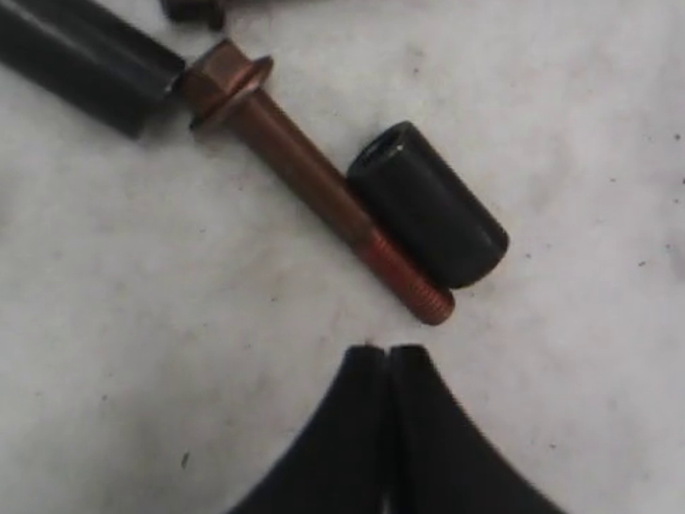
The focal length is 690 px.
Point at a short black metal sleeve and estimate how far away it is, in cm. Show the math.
Pixel: (19, 13)
Endpoints: (39, 84), (92, 1)
Apparent size = sqrt((92 - 39)**2 + (84 - 1)**2) = 98 px
True size ~ 1.7 cm
Distance from the camera = focal length * true size / apparent size = 690 * 1.7 / 98 = 12.0 cm
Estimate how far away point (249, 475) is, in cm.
14.9
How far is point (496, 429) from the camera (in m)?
0.168
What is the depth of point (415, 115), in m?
0.152
